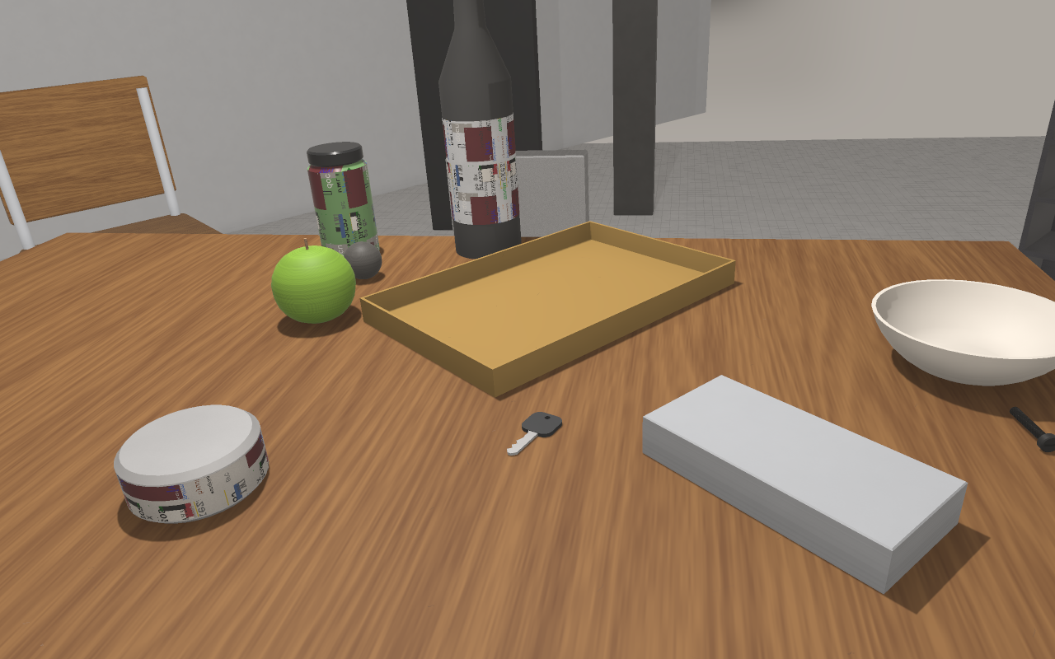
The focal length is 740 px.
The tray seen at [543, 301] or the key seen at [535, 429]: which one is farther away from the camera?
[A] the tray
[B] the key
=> [A]
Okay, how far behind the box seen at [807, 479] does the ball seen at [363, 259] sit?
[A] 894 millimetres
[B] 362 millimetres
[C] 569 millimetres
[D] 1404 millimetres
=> [B]
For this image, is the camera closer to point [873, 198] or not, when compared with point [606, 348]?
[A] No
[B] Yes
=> [A]
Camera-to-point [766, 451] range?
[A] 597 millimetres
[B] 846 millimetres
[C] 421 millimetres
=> [C]
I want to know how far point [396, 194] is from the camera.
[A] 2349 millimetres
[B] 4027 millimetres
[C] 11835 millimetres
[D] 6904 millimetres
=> [B]
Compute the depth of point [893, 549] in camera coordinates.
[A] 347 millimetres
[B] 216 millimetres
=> [A]
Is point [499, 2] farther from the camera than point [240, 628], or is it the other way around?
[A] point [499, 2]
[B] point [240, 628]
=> [A]
